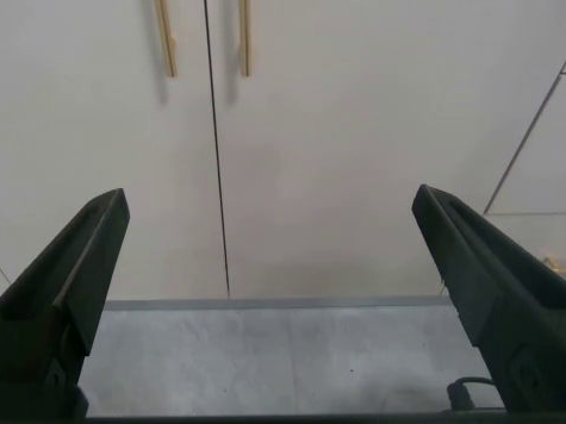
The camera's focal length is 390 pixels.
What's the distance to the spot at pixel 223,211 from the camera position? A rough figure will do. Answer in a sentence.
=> From the lens, the spot at pixel 223,211 is about 22 inches away.
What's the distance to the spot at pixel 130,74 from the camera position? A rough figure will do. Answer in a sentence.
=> From the lens, the spot at pixel 130,74 is about 16 inches away.
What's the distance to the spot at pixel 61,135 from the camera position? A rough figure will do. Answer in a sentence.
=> From the lens, the spot at pixel 61,135 is about 18 inches away.
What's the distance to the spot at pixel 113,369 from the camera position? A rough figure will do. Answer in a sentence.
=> From the lens, the spot at pixel 113,369 is about 28 inches away.
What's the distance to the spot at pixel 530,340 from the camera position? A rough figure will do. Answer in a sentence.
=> From the lens, the spot at pixel 530,340 is about 3 inches away.
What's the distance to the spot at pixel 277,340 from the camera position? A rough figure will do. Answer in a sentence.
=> From the lens, the spot at pixel 277,340 is about 31 inches away.
